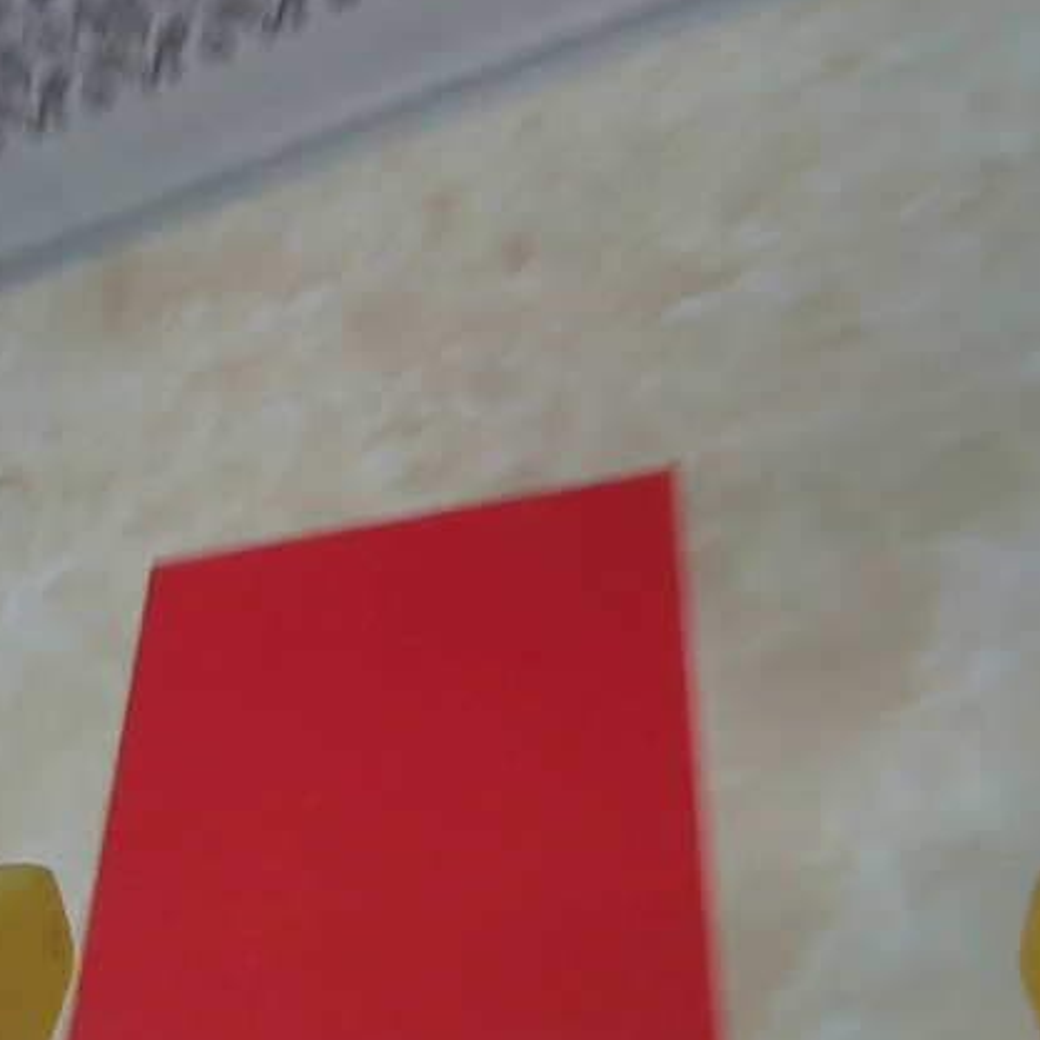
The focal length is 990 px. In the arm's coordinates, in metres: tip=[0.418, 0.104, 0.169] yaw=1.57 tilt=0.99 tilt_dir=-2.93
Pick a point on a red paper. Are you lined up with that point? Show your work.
Red paper: pixel (400, 894)
Spot straight below the gripper: (752, 1009)
Error right in the image ≈ -0.089 m
Error up in the image ≈ 0.031 m
Image right, in the arm's axes = (cos(yaw), sin(yaw)) = (cos(1.57), sin(1.57)) = (0.001, 1.000)
Image up, in the arm's axes = (-sin(yaw), cos(yaw)) = (-1.000, 0.001)
Move = error right * image right + error up * image up = -0.089 * (0.001, 1.000) + 0.031 * (-1.000, 0.001) = (-0.031, -0.089) m
Goal = tip + move = (0.418, 0.104) + (-0.031, -0.089) = (0.387, 0.015) m
Distance to move = sqrt((-0.031)^2 + (-0.089)^2) = 0.094 m
Lined up (within 0.02 m)? 0.094 >= 0.02, so no
